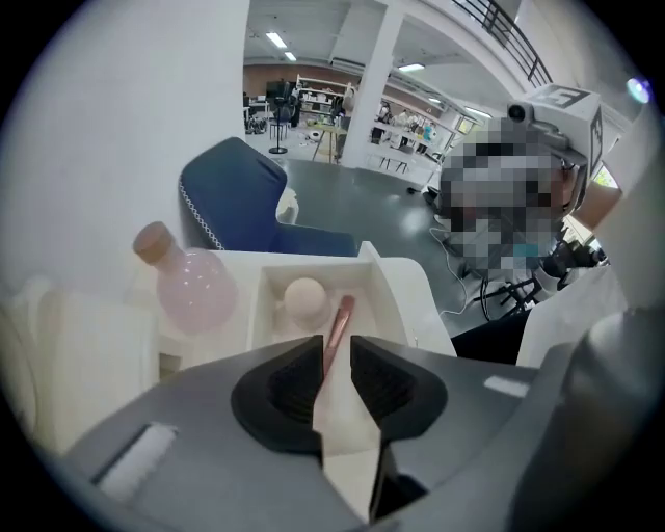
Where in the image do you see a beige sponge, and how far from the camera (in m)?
(303, 297), 0.117 m

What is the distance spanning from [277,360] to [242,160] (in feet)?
1.637

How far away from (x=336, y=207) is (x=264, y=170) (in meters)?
1.341

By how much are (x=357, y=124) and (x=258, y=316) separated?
2645mm

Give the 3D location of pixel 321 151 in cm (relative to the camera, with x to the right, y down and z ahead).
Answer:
(-20.8, -225.7, 275.0)

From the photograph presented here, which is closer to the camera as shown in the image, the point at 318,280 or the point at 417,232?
the point at 318,280

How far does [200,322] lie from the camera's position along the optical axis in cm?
12.1

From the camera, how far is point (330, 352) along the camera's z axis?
0.441 feet

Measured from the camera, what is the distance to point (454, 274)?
1.414 m

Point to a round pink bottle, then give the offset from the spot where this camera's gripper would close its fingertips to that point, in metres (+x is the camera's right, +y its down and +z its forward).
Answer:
[192,289], offset (-0.128, -0.031, -0.002)

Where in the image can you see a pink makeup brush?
(339, 323)

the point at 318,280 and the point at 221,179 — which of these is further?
the point at 221,179

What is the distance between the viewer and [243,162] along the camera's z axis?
1.185 ft

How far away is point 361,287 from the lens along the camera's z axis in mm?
169

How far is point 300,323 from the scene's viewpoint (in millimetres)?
131

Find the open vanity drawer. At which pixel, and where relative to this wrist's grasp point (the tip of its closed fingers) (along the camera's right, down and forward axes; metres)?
(356, 286), offset (0.019, -0.028, 0.056)

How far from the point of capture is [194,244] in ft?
0.897

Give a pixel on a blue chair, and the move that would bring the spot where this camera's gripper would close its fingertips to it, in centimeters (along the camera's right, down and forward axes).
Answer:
(234, 204), offset (-24.0, -19.4, 21.4)

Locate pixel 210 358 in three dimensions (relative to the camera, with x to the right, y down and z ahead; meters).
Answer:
(-0.119, 0.094, 0.116)

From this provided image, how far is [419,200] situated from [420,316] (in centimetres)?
260.1

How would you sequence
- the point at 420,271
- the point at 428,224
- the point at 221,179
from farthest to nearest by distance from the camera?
the point at 428,224, the point at 221,179, the point at 420,271

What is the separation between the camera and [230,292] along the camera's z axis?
150 mm
